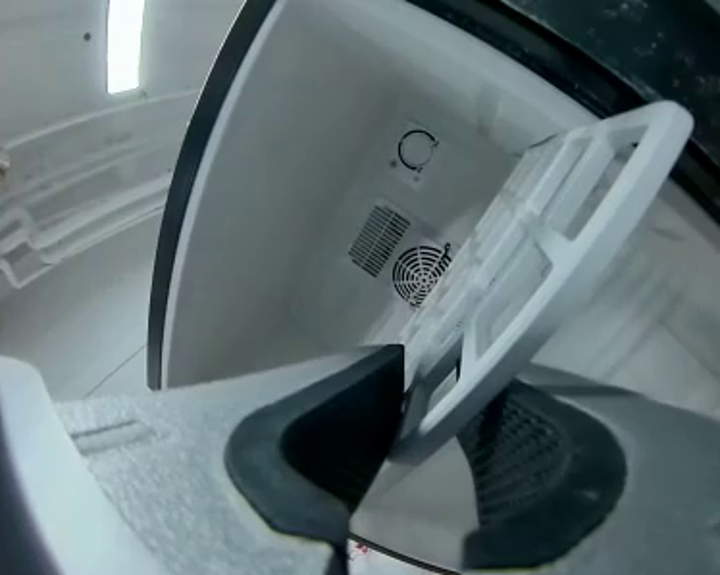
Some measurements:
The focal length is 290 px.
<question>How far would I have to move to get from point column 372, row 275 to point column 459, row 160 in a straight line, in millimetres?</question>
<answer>180 mm</answer>
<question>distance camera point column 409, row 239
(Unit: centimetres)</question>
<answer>33.7 cm</answer>
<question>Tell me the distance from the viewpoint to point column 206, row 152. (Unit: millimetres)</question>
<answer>160 mm</answer>
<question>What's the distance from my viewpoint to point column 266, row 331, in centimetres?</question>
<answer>44.4 cm</answer>
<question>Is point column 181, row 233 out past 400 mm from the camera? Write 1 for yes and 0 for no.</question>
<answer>0</answer>
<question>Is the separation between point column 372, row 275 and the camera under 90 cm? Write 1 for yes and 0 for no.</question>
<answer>1</answer>
